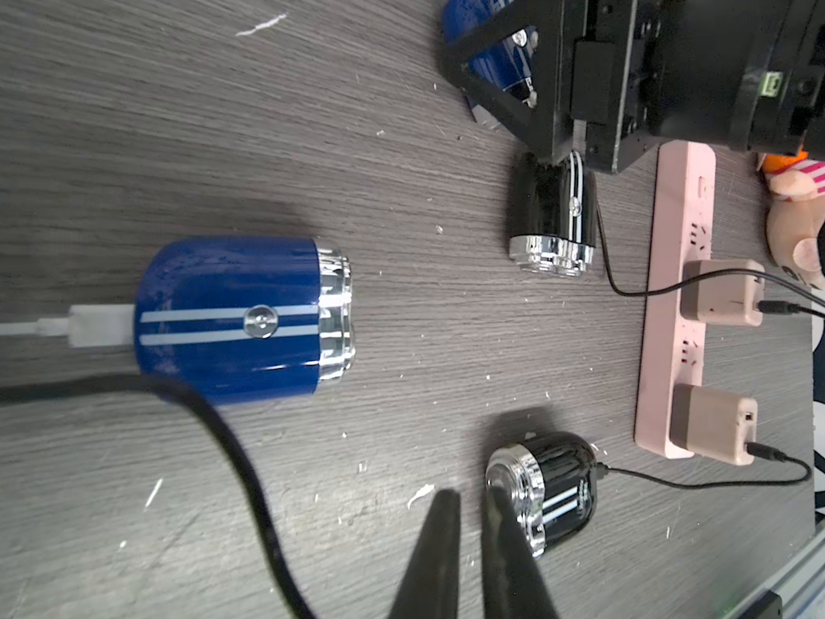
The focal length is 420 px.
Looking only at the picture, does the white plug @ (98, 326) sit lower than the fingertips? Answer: no
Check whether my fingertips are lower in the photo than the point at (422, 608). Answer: no
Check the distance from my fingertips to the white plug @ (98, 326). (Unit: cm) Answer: 12.7
